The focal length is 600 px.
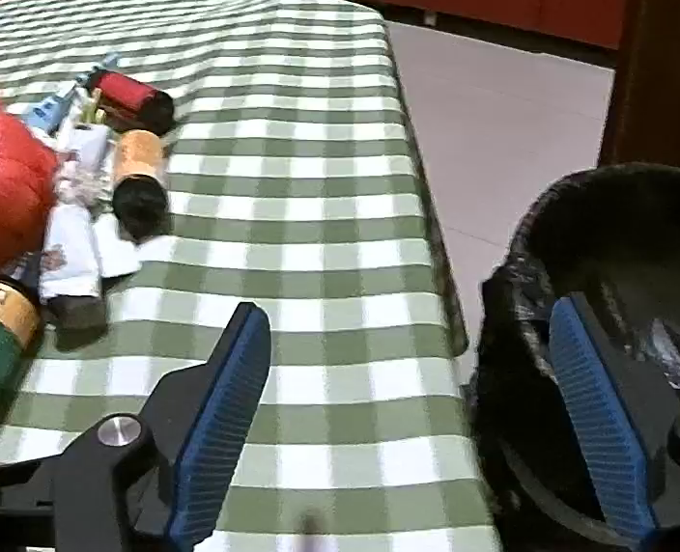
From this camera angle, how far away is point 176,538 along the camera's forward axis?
0.224ft

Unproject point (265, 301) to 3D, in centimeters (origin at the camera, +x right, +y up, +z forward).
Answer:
(-2.6, -0.9, 20.6)

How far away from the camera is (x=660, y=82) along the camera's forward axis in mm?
542

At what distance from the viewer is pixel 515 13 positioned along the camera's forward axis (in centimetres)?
164.1

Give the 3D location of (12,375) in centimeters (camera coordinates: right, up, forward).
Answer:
(-11.5, -3.9, 18.5)

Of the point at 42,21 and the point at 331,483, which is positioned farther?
the point at 42,21

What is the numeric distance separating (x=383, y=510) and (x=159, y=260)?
124mm

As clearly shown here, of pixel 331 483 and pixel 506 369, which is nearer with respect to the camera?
pixel 331 483

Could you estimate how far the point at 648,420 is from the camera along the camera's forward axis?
0.078 metres

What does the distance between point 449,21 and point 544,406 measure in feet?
6.083

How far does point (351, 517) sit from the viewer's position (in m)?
0.149

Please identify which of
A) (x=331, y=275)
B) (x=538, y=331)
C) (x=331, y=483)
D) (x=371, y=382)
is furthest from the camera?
(x=538, y=331)

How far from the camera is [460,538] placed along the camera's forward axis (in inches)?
5.52

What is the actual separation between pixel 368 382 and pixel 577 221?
225mm

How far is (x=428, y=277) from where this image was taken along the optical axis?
0.687 feet

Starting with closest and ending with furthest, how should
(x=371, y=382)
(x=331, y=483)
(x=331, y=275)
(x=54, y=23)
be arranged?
(x=331, y=483)
(x=371, y=382)
(x=331, y=275)
(x=54, y=23)

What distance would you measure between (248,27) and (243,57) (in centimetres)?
5.8

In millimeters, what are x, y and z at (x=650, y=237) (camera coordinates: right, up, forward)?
(205, 20, 355)

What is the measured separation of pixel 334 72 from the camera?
1.084 ft

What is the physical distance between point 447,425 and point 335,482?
0.036 metres

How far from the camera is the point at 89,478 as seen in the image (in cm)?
7.2

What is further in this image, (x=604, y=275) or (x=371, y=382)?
(x=604, y=275)

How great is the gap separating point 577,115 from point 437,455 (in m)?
1.467
